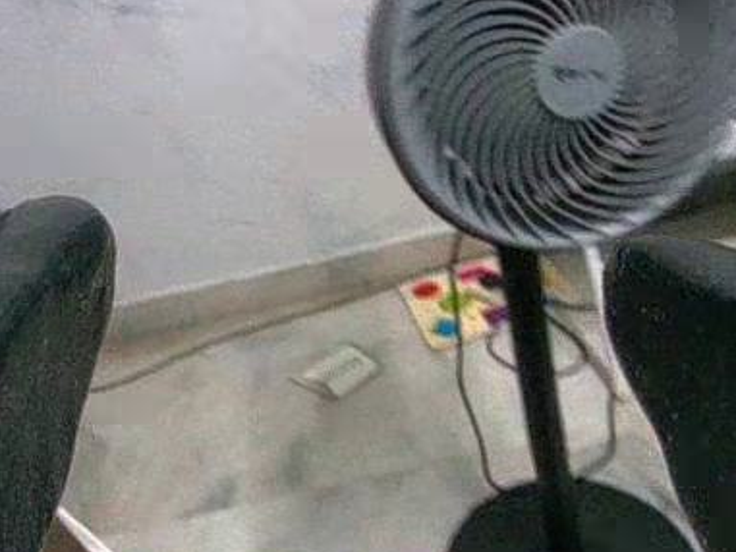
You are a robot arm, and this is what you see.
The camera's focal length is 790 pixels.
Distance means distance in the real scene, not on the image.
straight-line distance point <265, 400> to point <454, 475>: 13.5 in
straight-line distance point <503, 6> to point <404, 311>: 36.2 in
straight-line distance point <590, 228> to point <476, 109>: 4.9 in
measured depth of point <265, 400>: 50.3 in
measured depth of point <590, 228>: 22.4 in
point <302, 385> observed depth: 50.8 in
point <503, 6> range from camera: 19.6 in
